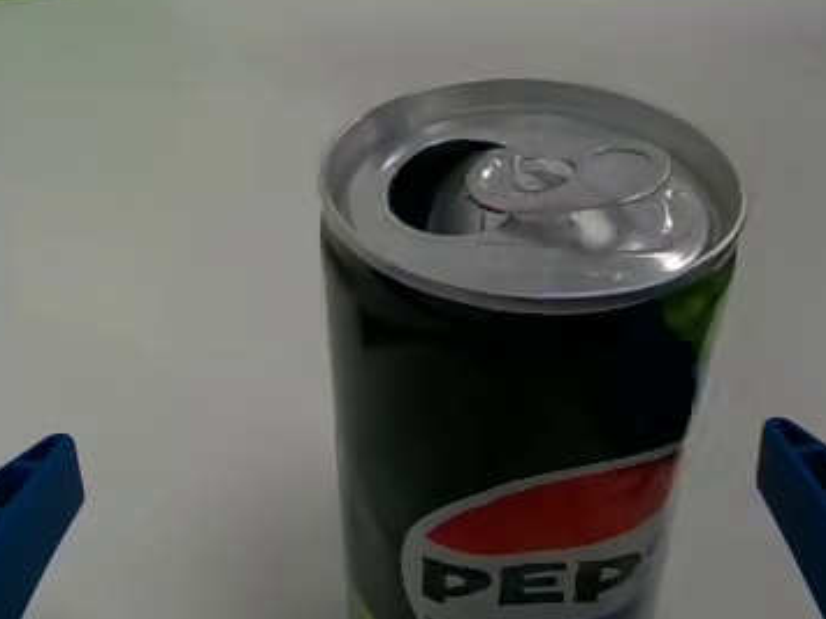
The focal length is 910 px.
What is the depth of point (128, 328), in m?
0.24
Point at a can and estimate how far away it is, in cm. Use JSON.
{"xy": [518, 328], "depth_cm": 9.6}
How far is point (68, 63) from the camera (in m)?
0.40
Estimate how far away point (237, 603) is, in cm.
17.5
